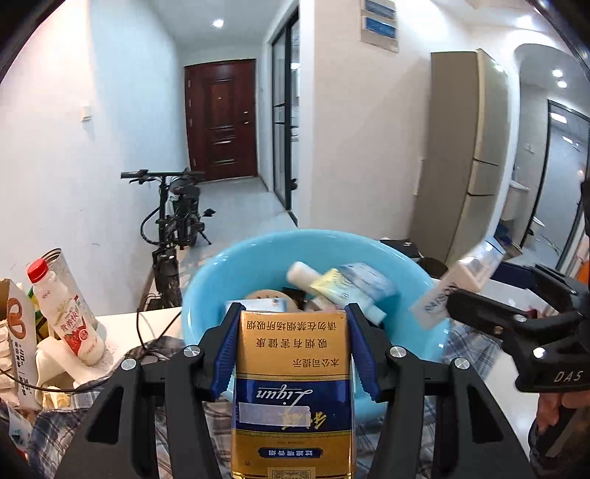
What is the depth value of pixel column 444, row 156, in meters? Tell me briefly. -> Maybe 1.3 metres.
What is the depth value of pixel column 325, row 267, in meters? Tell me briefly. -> Maybe 0.4 metres.
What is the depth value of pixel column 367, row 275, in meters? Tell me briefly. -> Maybe 0.3 metres.
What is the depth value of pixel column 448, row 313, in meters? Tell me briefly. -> Maybe 0.1 metres.
